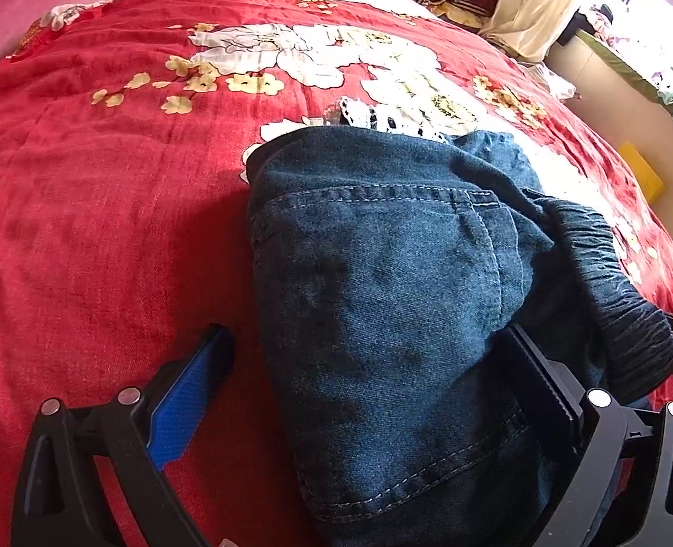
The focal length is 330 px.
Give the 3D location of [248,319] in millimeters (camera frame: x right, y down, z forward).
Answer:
(-33, 17, 118)

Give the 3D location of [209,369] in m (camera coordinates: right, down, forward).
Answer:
(-0.040, 0.031, 0.094)

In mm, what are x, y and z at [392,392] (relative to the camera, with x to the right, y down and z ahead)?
(13, 30, 76)

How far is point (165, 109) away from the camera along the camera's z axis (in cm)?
17.2

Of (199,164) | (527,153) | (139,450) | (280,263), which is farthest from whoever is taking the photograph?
(527,153)

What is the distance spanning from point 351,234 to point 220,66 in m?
0.207

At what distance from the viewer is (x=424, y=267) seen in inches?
3.62

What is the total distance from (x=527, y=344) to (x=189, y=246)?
130 millimetres

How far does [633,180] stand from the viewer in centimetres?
28.9

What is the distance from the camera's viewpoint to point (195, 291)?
0.118 m

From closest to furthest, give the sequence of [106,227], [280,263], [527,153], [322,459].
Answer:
[322,459] → [280,263] → [106,227] → [527,153]

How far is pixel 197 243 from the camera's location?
129 mm

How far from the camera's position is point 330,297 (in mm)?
86

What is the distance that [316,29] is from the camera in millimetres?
287

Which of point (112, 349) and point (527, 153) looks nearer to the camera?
point (112, 349)

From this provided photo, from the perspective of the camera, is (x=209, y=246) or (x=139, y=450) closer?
(x=139, y=450)

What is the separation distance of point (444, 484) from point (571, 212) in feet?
0.392

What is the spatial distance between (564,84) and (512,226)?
5.115 feet

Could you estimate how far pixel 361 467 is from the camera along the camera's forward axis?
0.232 feet

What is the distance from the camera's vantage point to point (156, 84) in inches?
7.16

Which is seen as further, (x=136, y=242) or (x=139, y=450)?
(x=136, y=242)

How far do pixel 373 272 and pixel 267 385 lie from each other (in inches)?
2.16

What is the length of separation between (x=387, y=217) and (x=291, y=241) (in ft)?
0.100
